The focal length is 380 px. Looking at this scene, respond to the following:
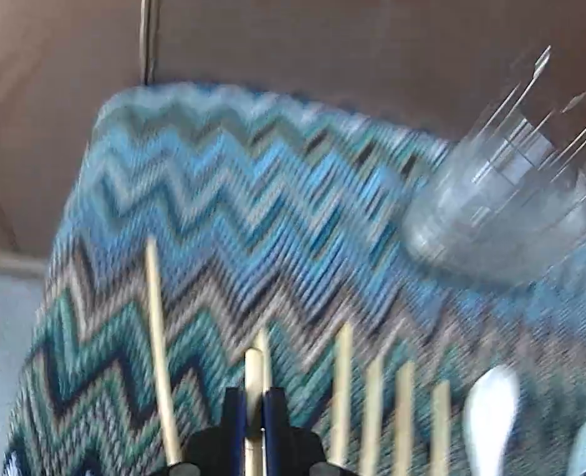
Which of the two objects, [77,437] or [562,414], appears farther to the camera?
[562,414]

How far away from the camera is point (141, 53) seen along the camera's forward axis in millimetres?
321

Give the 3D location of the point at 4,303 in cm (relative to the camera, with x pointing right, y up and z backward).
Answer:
(-59.4, -11.3, -61.9)

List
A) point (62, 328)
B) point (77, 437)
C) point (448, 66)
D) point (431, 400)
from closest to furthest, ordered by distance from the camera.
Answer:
point (77, 437), point (62, 328), point (431, 400), point (448, 66)

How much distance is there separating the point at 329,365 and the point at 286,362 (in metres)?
0.028

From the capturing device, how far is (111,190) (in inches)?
10.03

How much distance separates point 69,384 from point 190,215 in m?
0.143

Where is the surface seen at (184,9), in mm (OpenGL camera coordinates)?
(-89, 209, -290)

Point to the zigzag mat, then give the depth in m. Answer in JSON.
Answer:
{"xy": [198, 202], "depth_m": 0.276}

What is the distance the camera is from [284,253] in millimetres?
271

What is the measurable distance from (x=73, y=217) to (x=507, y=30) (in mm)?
406

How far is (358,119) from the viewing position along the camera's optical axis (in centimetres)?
39.8

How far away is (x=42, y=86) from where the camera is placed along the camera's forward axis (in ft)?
1.083

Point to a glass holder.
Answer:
(510,215)

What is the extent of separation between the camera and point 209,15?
297 millimetres

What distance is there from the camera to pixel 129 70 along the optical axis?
33.4 centimetres

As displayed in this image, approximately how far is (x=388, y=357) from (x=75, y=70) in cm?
39.3

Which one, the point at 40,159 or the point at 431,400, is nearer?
the point at 431,400

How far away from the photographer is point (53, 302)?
196 millimetres
